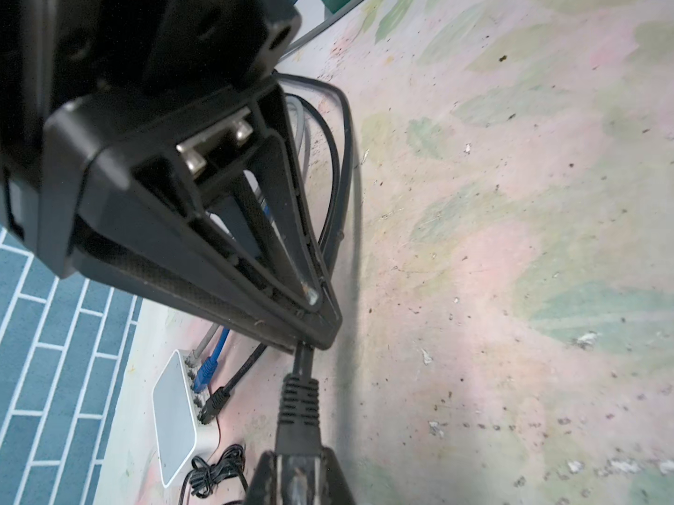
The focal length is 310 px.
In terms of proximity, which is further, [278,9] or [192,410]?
[192,410]

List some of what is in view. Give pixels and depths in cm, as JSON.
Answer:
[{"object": "black lead", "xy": [219, 398], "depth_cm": 24.7}, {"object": "white switch", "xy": [174, 422], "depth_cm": 26.5}, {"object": "blue lead", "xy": [209, 370], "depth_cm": 26.8}]

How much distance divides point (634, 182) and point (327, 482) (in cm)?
15.8

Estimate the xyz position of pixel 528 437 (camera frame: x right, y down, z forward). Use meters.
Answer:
(0.075, 0.069, 0.132)

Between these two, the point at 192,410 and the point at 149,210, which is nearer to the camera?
the point at 149,210

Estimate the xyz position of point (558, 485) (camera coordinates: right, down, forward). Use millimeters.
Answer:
(80, 80, 121)

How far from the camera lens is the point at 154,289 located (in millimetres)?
86

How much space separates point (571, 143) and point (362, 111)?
15.7 cm

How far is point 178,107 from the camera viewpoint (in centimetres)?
7.2

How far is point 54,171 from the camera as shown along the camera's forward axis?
0.202 feet

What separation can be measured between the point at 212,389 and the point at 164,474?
7.8cm

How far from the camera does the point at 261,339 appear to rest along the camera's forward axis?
10.3cm

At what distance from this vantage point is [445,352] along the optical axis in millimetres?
164

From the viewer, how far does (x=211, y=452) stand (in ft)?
0.82

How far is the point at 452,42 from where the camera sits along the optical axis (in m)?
0.24

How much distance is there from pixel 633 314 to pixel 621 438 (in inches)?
1.62

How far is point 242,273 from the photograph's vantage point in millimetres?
85

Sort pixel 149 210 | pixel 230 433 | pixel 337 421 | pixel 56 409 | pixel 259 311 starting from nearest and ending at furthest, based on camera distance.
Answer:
pixel 149 210, pixel 259 311, pixel 337 421, pixel 230 433, pixel 56 409
